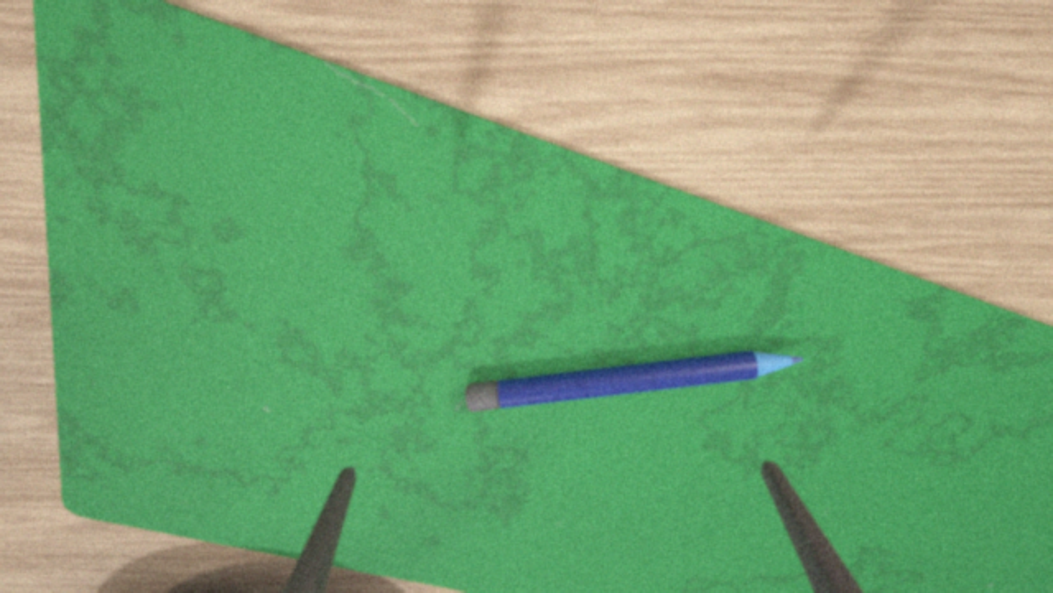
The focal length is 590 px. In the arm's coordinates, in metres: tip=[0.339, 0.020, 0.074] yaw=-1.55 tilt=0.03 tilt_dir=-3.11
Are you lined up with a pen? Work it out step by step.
Pen: at (622, 379)
Spot straight below the gripper: (545, 300)
Error right in the picture: about 0.028 m
Error up in the picture: about -0.029 m
Picture right, in the arm's axes = (cos(yaw), sin(yaw)) = (cos(-1.55), sin(-1.55)) = (0.021, -1.000)
Picture up, in the arm's axes = (-sin(yaw), cos(yaw)) = (1.000, 0.021)
Move = error right * picture right + error up * picture up = 0.028 * (0.021, -1.000) + (-0.029) * (1.000, 0.021) = (-0.028, -0.029) m
Goal = tip + move = (0.339, 0.020) + (-0.028, -0.029) = (0.311, -0.009) m
Distance to move = sqrt((-0.028)^2 + (-0.029)^2) = 0.040 m
Lined up (within 0.02 m)? 0.040 >= 0.02, so no
